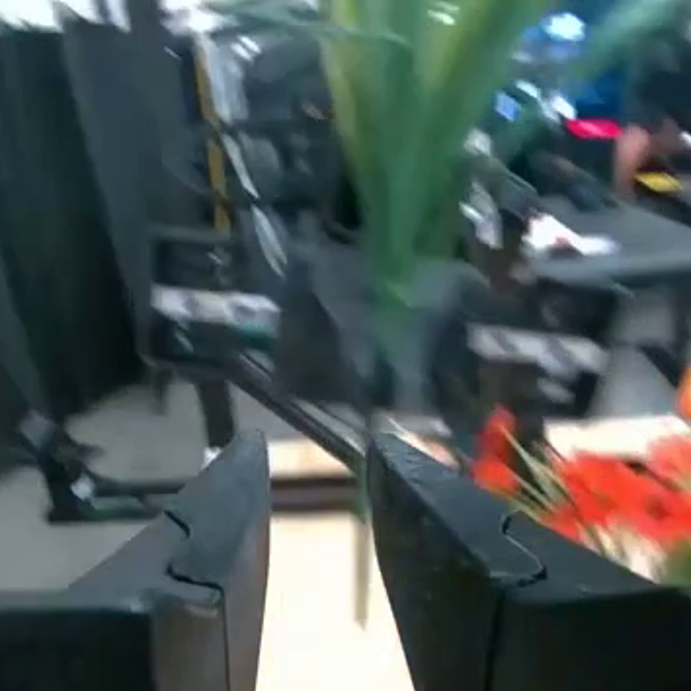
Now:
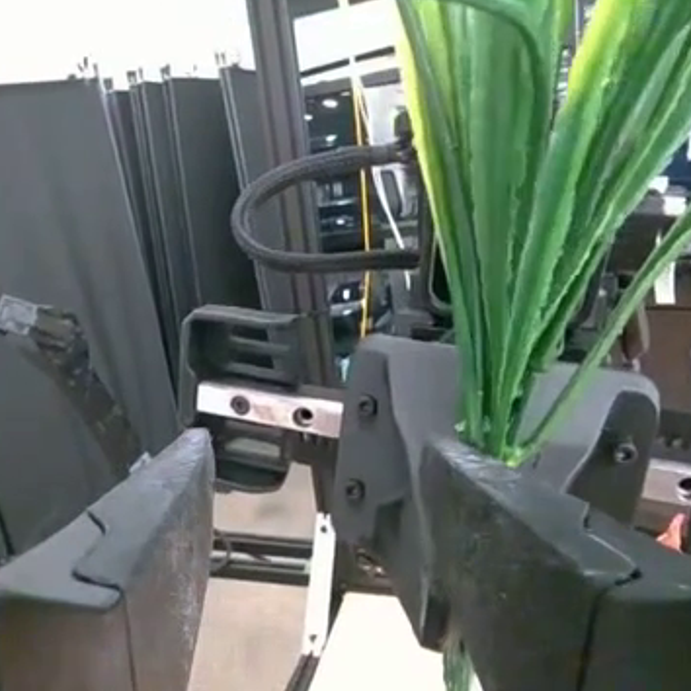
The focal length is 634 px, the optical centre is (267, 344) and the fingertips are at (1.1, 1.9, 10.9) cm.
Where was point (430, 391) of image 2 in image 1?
[345, 284]
